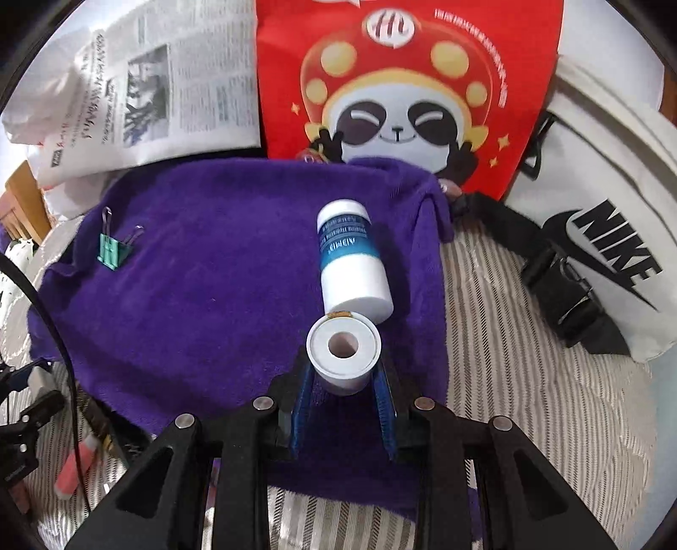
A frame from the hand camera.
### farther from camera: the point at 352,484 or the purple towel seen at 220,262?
purple towel seen at 220,262

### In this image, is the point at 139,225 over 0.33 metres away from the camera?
no

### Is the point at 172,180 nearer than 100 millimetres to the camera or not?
no

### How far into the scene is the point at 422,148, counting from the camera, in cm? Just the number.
17.8

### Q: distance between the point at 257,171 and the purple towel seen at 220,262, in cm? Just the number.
8.6

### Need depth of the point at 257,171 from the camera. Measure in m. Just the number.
0.196

